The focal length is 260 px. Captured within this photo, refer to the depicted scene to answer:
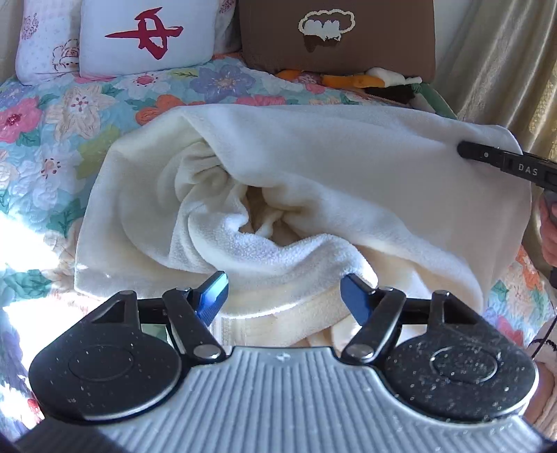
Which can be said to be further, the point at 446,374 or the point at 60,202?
the point at 60,202

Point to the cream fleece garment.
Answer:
(348, 181)

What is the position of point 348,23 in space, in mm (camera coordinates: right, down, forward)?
(174, -498, 527)

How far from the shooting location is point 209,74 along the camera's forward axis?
1.694ft

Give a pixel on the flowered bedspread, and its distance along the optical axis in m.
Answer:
(70, 115), 0.343 m

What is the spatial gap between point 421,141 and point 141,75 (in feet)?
1.86

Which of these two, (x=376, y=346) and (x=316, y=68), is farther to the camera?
(x=316, y=68)

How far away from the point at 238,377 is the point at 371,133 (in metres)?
0.21

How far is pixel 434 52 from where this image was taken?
2.116 ft

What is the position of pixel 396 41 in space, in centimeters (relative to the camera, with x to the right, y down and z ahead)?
(33.9, -51.5, 59.1)

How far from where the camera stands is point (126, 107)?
0.40 metres

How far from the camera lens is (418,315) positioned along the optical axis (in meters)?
0.08

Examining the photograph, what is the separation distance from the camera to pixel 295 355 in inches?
2.38

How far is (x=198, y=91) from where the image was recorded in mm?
480

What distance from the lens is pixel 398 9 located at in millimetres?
524

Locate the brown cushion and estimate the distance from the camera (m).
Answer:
(334, 35), 0.544 m

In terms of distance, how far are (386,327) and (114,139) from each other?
1.460ft

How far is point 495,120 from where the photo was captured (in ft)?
2.47

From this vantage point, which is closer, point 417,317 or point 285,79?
point 417,317

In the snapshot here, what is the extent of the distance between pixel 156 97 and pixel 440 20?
46.13 inches
